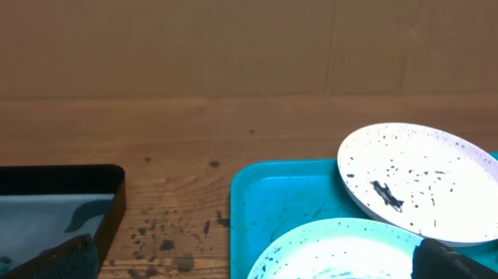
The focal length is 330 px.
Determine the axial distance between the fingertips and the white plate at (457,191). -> Roughly 22.3 cm
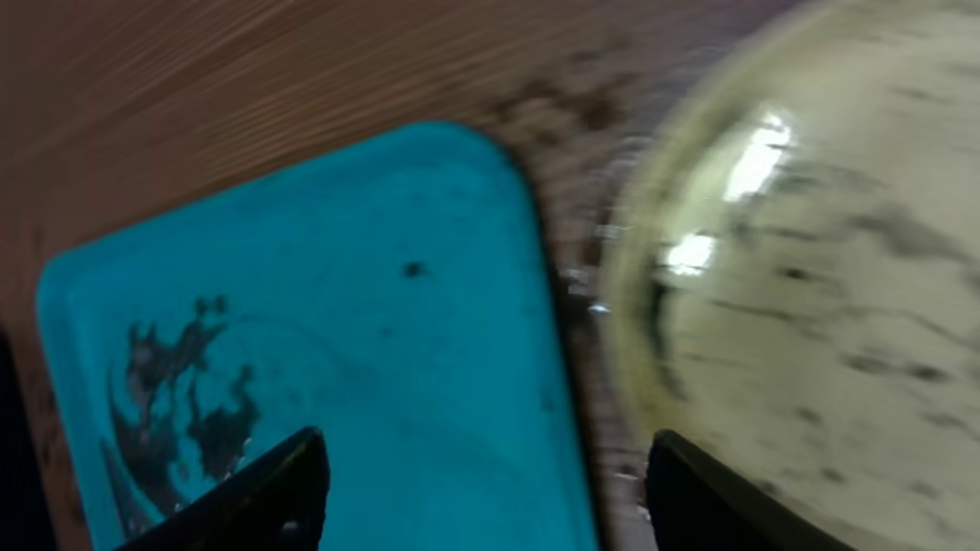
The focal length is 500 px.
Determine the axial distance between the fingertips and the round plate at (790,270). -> Roughly 7.3 cm
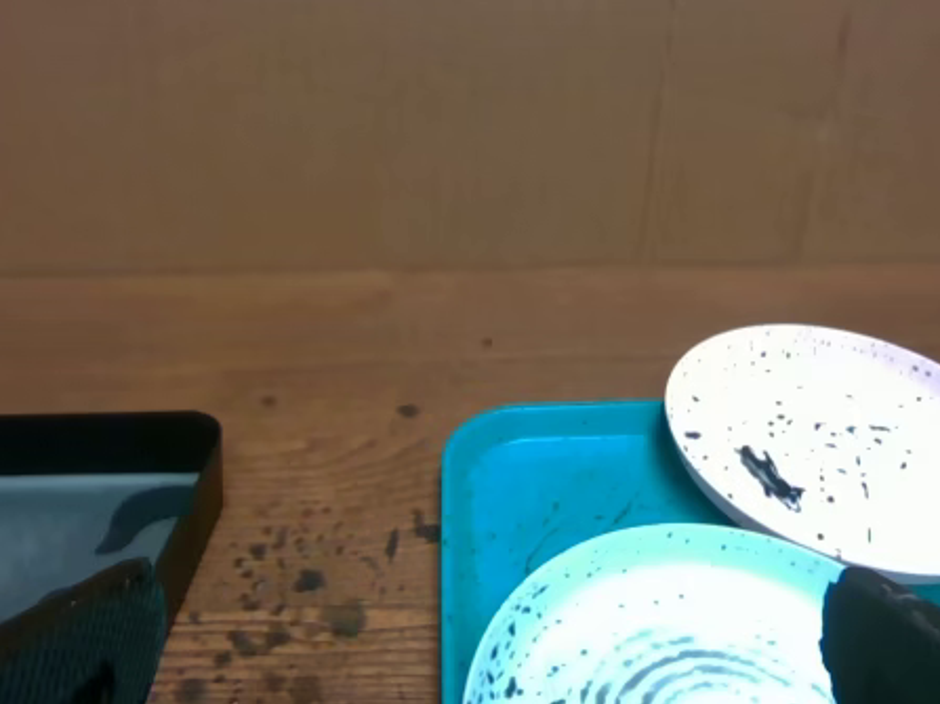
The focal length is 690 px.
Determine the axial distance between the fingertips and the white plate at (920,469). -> Roughly 22.1 cm
